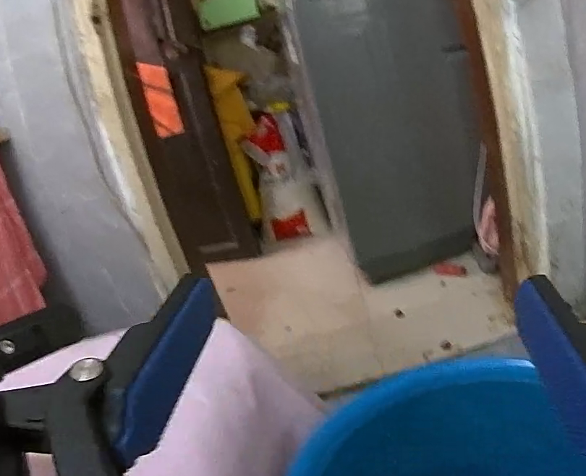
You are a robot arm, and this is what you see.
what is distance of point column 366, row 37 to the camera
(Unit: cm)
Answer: about 100.0 centimetres
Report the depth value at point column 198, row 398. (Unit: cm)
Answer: about 29.9 centimetres
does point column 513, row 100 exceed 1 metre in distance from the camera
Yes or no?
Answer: no
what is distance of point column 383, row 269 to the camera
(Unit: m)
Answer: about 1.263 metres
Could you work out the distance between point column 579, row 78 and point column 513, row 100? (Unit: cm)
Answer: about 13.5 centimetres
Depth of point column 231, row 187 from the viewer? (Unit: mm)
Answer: about 1621 millimetres
